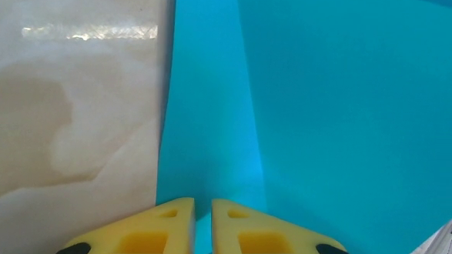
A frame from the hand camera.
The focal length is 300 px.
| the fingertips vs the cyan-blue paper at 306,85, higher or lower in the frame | Lower. |
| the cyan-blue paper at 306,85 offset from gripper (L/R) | 2.8 cm right. |
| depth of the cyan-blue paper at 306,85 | 8.2 cm. |
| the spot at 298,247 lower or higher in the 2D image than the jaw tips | Lower. |
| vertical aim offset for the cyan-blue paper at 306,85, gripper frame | 4.0 cm up. |
